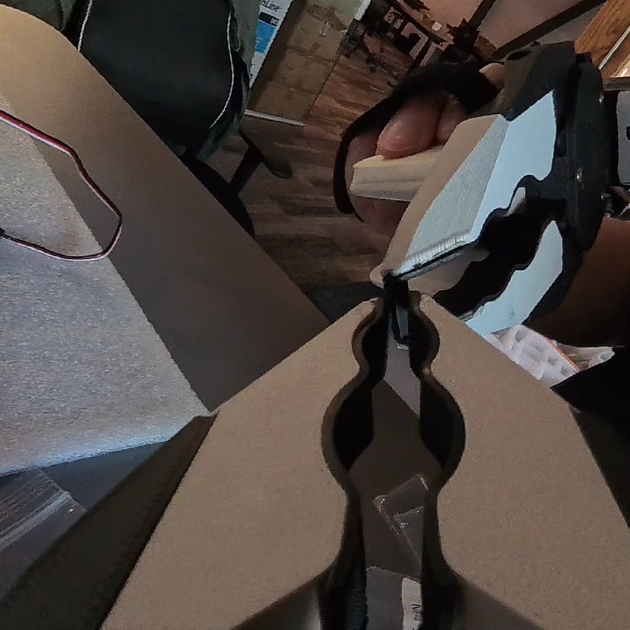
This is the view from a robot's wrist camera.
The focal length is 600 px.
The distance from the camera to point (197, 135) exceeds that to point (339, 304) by 775 millimetres.
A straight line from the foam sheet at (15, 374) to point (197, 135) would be 1716 millimetres long.
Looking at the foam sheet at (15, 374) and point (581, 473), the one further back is the foam sheet at (15, 374).
